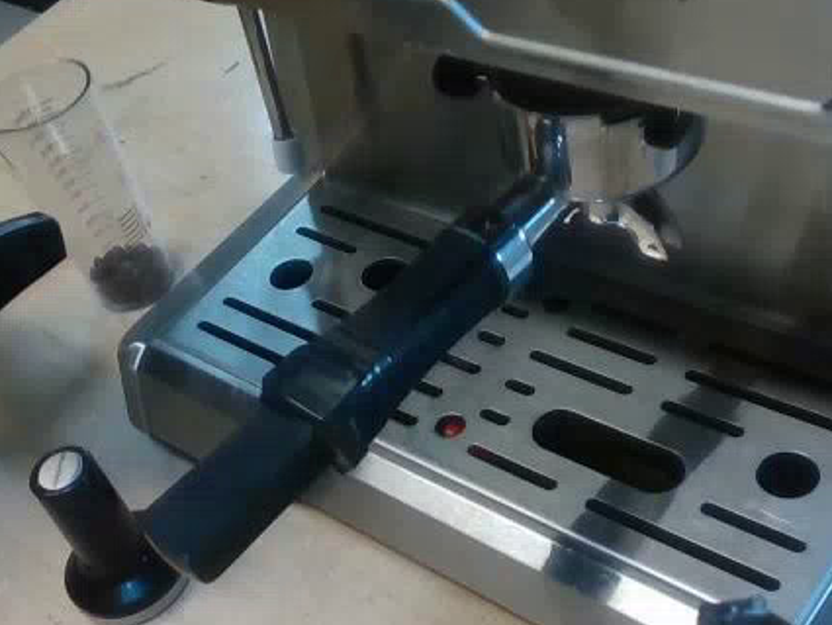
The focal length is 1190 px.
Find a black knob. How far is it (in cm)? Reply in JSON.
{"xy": [118, 580], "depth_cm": 47.2}
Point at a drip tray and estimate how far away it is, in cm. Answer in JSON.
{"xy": [592, 465], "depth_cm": 41.9}
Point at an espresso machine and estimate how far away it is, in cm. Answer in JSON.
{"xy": [613, 296], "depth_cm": 45.9}
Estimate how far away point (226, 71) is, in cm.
73.4
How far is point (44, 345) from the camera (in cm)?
60.2
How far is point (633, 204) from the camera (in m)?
0.356
